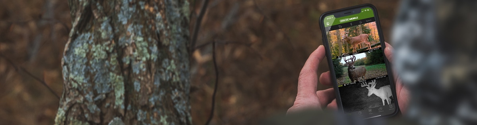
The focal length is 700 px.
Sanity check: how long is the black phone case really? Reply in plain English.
The estimate for the length of the black phone case is 15.0 cm.
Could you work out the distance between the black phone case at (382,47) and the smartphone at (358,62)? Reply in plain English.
Between the black phone case at (382,47) and the smartphone at (358,62), the distance is 3.6 cm.
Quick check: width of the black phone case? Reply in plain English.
A grasp on the black phone case requires a jaw opening of about 7.8 cm.
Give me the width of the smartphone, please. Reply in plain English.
To fit around the smartphone, the fingers should spread 7.2 cm.
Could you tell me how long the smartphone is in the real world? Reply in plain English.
The true length of the smartphone, not its pixel size, is 14.6 cm.
